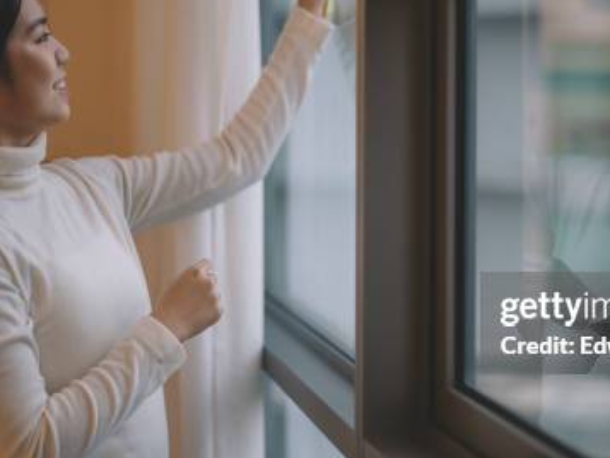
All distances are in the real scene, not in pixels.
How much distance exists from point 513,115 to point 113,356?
2.01 feet

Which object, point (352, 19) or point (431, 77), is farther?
point (352, 19)

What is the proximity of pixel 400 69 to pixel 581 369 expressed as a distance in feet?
1.75

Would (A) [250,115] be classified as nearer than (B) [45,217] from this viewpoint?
No

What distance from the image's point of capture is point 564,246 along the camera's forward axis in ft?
3.82

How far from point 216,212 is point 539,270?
40.6 inches

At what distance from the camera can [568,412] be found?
3.80 feet

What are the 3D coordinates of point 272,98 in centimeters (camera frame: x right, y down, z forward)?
(-5, -22, 181)

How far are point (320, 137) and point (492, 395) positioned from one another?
854mm

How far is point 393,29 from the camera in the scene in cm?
146

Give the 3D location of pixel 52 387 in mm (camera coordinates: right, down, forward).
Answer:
(-345, 216, 1512)

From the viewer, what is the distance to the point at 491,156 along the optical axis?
1352mm

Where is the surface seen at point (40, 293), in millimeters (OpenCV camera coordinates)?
(-351, 85, 1466)

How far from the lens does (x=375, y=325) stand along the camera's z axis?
1.49m

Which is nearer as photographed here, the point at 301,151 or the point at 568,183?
the point at 568,183

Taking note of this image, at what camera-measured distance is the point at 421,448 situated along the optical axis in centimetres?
145

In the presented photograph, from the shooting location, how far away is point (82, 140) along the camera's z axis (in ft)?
11.0

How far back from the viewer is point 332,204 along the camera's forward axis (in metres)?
2.03

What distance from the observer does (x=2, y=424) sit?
1364 millimetres

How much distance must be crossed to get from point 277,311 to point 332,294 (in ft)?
1.50

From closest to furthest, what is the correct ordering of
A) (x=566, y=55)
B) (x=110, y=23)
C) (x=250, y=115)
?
(x=566, y=55)
(x=250, y=115)
(x=110, y=23)

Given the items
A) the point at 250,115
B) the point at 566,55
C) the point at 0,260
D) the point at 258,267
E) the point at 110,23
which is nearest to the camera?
the point at 566,55

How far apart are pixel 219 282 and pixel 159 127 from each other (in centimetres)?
36
